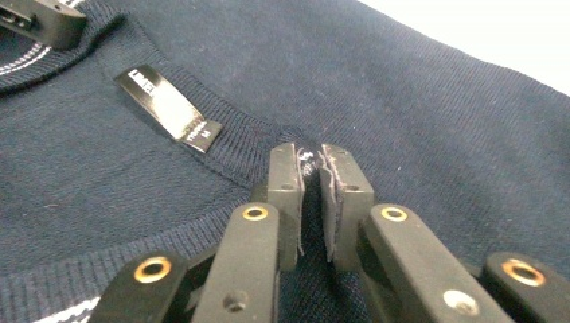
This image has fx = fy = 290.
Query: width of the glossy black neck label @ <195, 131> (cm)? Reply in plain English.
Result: The width of the glossy black neck label @ <195, 131> is 1.8 centimetres.
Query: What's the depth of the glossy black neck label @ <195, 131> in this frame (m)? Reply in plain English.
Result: Relative to the camera, the glossy black neck label @ <195, 131> sits at a depth of 0.130 metres.
